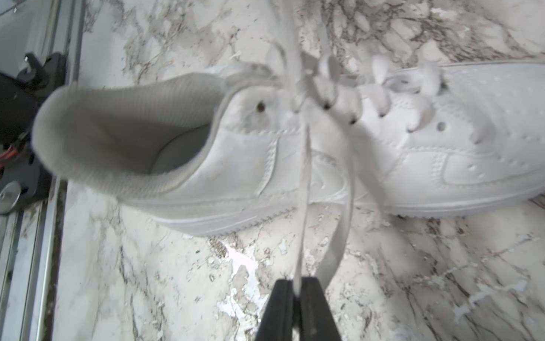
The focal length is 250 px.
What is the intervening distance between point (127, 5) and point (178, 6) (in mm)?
99

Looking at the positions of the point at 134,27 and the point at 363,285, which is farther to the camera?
the point at 134,27

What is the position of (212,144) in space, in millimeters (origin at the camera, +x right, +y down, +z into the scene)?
(-25, -11, 106)

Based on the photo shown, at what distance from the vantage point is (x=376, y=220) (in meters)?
0.169

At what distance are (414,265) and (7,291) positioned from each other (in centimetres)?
34.2

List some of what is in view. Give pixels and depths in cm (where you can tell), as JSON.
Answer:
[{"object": "shoe", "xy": [433, 147], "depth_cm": 10.8}, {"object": "lace strand", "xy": [303, 178]}]

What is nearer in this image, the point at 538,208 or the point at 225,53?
the point at 538,208

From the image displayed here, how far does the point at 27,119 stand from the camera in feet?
0.949

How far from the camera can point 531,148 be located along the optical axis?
0.356ft

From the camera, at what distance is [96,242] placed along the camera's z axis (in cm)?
24.0

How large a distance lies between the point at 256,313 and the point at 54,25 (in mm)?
487

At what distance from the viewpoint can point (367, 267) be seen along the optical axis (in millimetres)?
163

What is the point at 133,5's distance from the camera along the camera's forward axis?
0.354m

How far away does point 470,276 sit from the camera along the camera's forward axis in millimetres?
144

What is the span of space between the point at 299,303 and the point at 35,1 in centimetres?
62.3

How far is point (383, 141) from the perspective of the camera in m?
0.110

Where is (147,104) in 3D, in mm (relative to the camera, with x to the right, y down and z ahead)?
(-61, -31, 126)

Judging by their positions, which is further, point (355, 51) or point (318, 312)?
point (355, 51)
